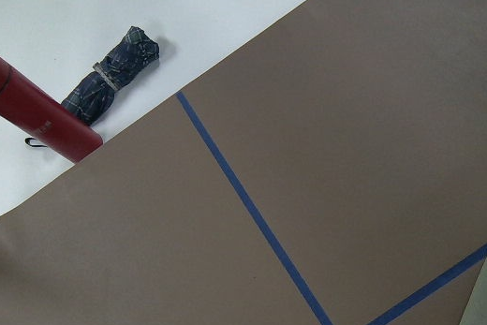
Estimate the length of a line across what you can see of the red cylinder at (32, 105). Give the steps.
True size ≈ 6.3 cm
Edge pixels: (17, 125), (43, 91)
Apparent size = √((43 − 17)² + (125 − 91)²) = 43 px
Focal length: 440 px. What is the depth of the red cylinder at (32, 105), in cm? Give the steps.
Depth = focal length × true size ÷ apparent size = 440 × 6.3 ÷ 43 = 64.5 cm
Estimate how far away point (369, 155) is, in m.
0.494
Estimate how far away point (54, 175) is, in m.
0.759
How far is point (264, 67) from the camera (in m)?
0.574
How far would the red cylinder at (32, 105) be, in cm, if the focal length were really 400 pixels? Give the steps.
Depth = focal length × true size ÷ apparent size = 400 × 6.3 ÷ 43 = 58.6 cm
